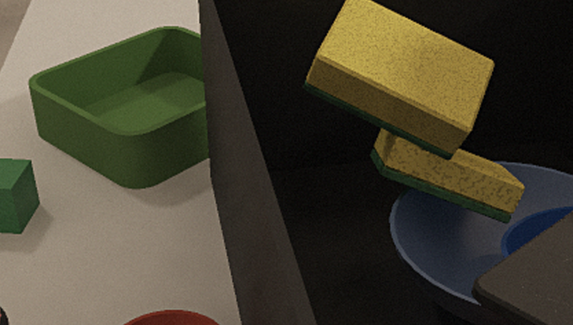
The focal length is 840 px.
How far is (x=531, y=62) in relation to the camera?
0.68 m

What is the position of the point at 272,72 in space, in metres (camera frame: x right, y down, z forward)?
(-0.010, -0.068, 0.640)

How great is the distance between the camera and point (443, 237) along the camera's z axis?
587 mm

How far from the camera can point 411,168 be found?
52.7cm

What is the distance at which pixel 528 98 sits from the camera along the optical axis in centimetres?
69.6

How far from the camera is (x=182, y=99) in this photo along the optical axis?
0.80 m

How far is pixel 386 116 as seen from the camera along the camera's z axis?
0.52 m

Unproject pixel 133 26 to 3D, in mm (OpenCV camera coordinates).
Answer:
(-171, -152, 952)

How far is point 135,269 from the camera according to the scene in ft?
1.92

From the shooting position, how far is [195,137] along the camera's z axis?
2.264 feet

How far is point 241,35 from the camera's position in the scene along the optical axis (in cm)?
61.9

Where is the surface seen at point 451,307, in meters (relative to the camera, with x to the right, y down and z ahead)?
(0.097, 0.086, 0.496)
